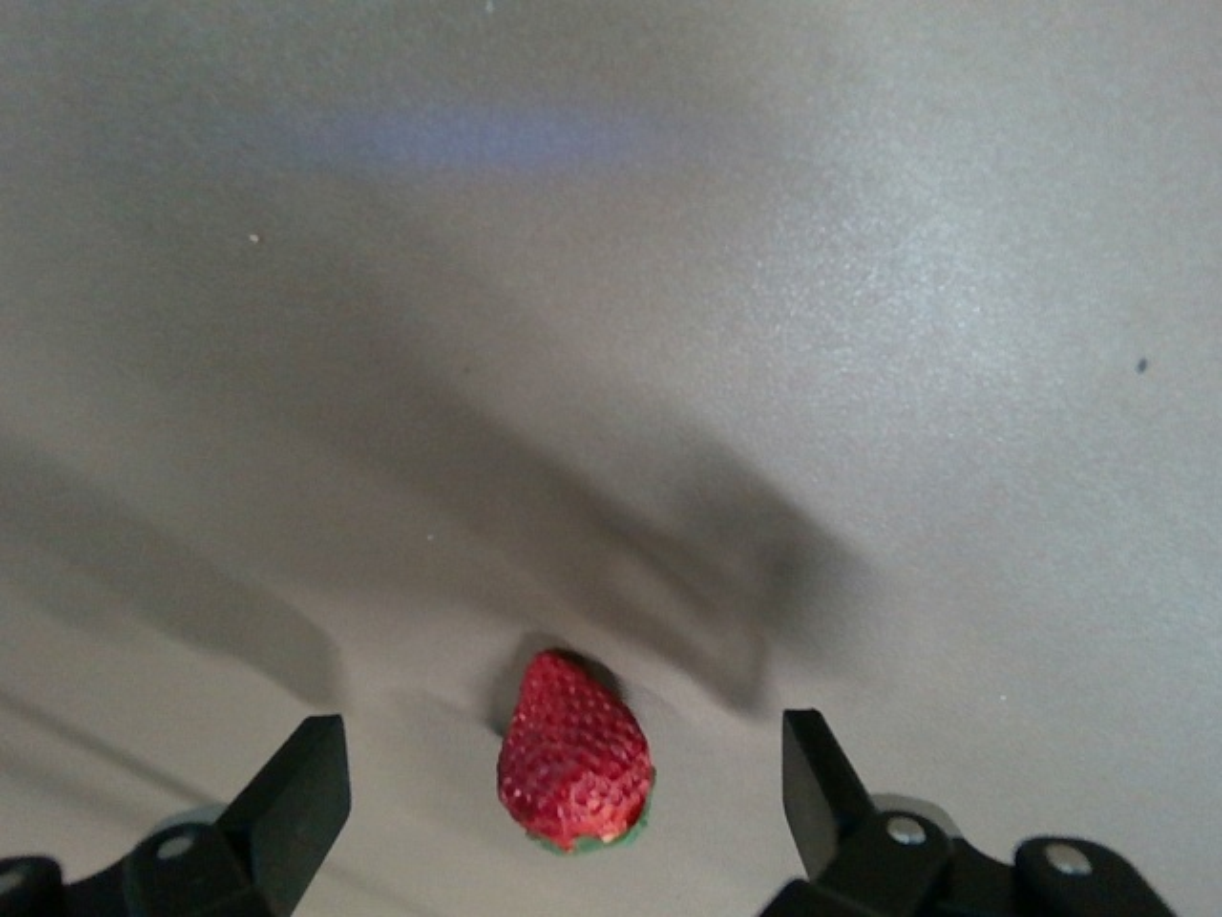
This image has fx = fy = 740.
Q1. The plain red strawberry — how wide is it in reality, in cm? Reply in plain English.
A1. 3.0 centimetres

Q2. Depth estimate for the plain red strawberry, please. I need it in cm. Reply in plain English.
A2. I'd say 13.7 centimetres.

